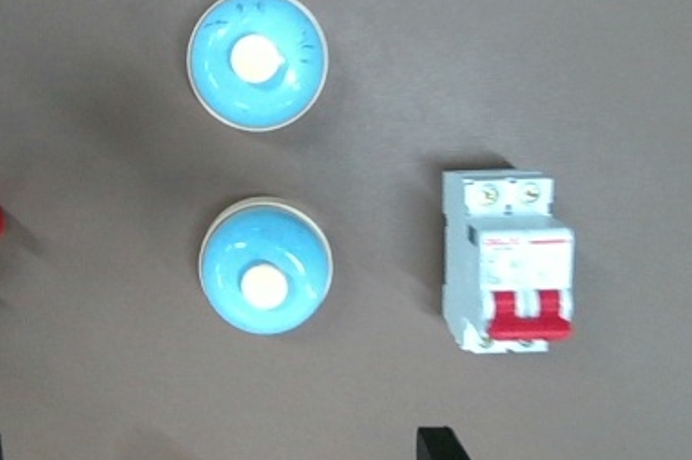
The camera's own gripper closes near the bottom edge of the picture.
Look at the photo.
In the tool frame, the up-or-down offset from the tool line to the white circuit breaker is 2.3 centimetres up.
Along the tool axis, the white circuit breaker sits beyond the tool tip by 11.1 centimetres.
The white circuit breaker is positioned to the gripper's right.
